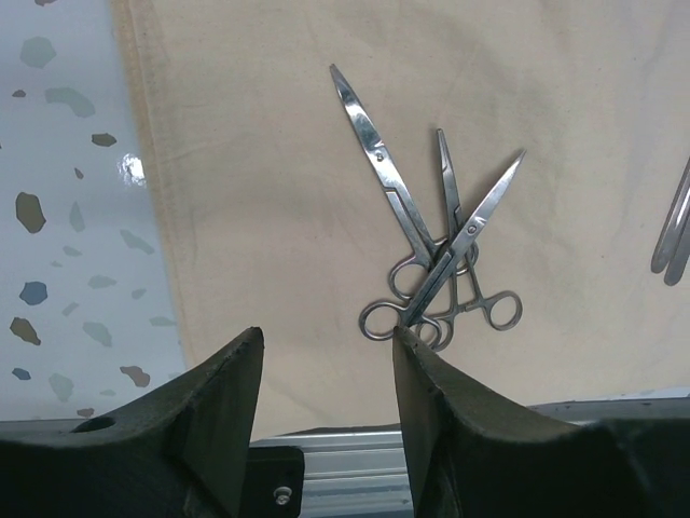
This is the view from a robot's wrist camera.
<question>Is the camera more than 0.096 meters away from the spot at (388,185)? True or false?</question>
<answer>True.</answer>
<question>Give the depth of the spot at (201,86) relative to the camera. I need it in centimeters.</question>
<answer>18.8 centimeters.</answer>
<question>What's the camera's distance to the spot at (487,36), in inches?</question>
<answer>7.7 inches.</answer>
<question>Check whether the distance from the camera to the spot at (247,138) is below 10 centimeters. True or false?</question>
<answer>False.</answer>
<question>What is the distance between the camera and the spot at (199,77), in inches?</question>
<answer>7.3 inches.</answer>
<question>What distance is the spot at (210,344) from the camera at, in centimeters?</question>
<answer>24.8 centimeters.</answer>
